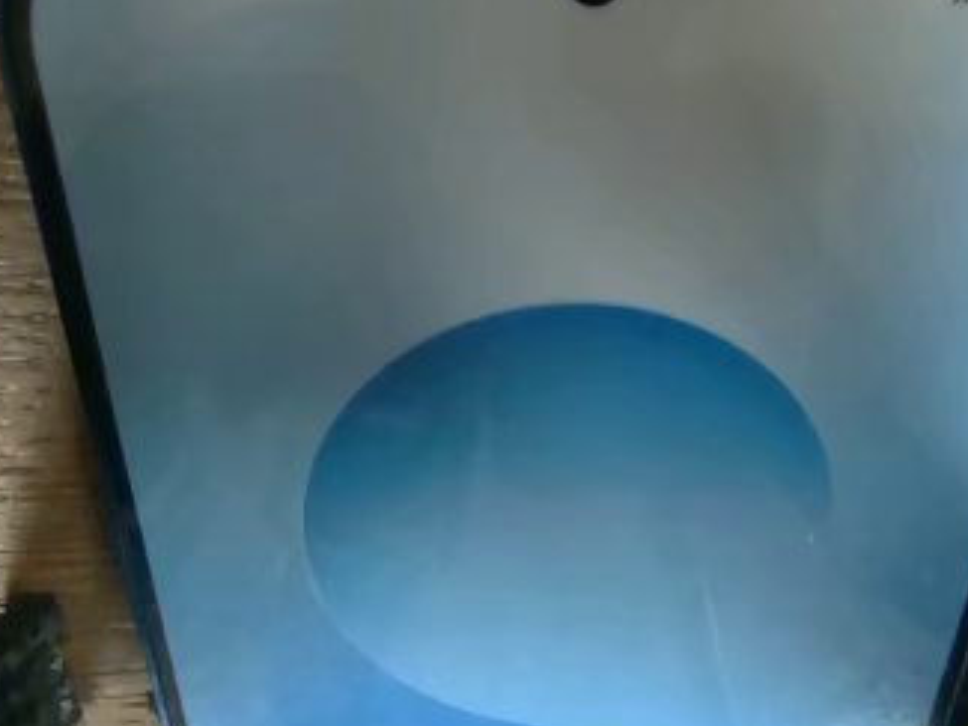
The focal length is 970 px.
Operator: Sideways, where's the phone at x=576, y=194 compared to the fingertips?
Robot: right by 0.4 centimetres
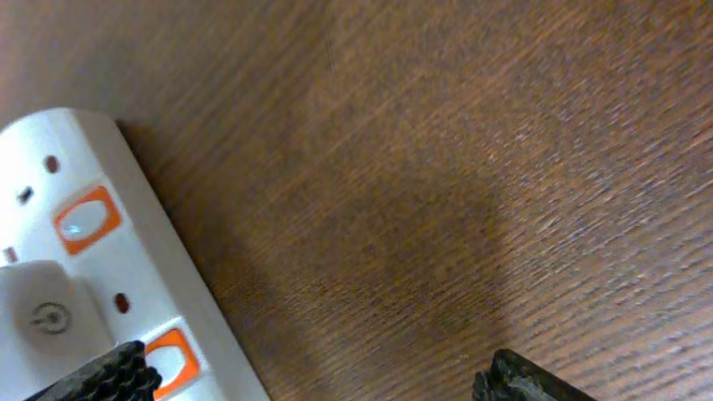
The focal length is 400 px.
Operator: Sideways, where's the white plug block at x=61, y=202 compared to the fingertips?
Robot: left by 8.9 centimetres
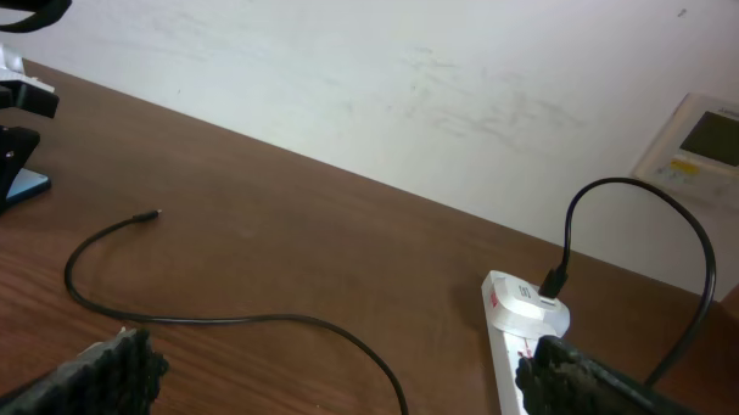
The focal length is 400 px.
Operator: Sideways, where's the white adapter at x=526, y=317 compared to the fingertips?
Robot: right by 15.7 centimetres
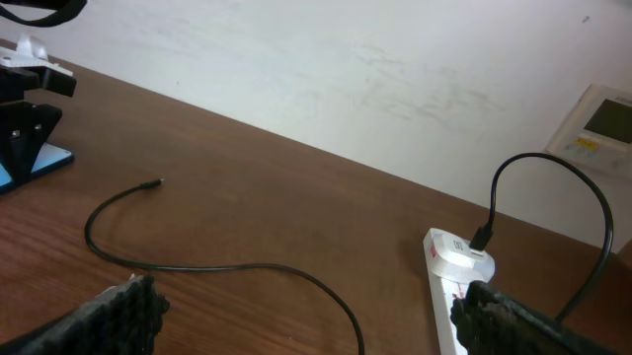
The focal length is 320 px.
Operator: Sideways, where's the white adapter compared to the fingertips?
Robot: right by 15.7 centimetres
